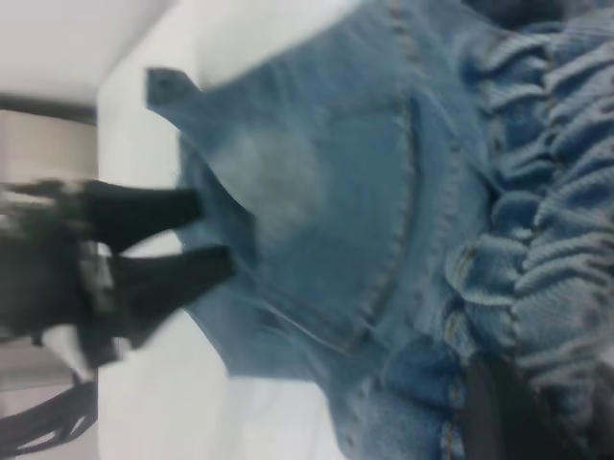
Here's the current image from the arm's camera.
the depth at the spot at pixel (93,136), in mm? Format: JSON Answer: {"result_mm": 1025}
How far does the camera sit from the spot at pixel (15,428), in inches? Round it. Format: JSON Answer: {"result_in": 84}
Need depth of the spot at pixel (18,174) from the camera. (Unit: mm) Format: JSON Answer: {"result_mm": 956}
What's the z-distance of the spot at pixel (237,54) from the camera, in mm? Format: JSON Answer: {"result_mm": 492}
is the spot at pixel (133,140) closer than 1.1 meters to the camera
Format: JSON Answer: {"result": true}
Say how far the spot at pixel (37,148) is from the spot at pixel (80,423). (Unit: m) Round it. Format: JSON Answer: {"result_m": 1.62}
